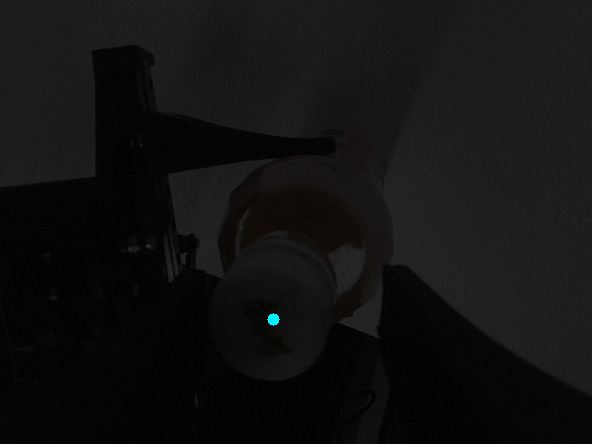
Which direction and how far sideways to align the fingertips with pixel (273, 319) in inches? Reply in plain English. Seen from the wrist camera, pixel (273, 319) is offset from the fingertips by 0.2 inches to the left.
